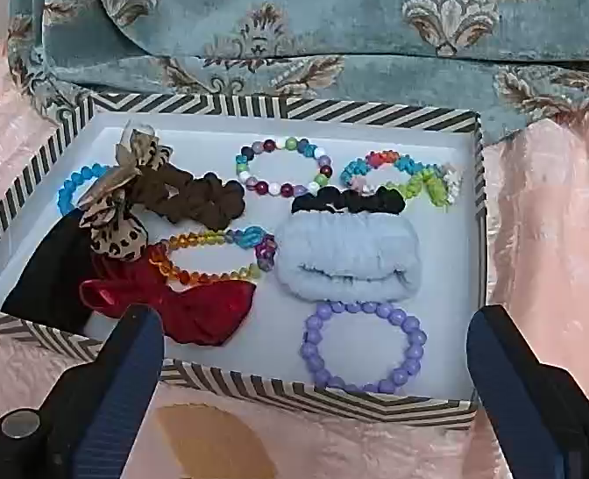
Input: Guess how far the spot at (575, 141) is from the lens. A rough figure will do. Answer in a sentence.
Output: The depth is 377 millimeters.
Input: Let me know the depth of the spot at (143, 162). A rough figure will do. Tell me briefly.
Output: Maybe 381 millimeters.
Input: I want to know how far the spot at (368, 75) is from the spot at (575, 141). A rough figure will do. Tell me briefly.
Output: Roughly 183 millimeters in a straight line.
